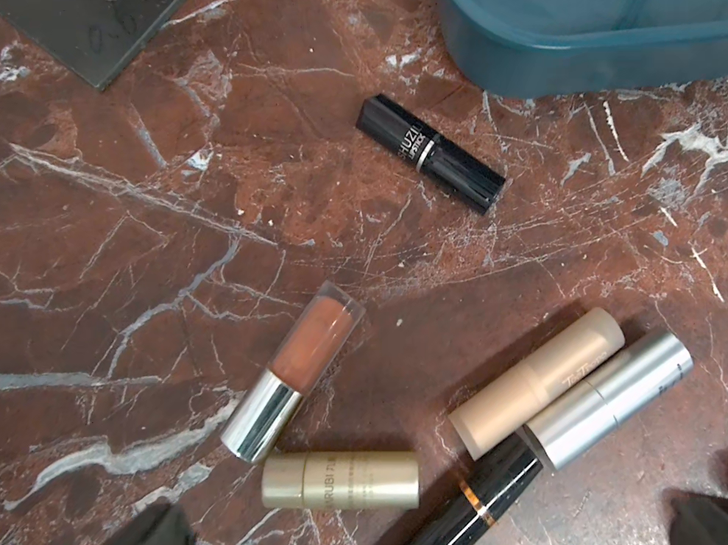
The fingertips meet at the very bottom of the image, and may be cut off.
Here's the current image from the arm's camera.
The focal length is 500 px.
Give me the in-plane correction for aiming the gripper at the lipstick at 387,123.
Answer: left 0.7 inches; up 1.3 inches
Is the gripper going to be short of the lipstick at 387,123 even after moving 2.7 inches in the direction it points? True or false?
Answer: true
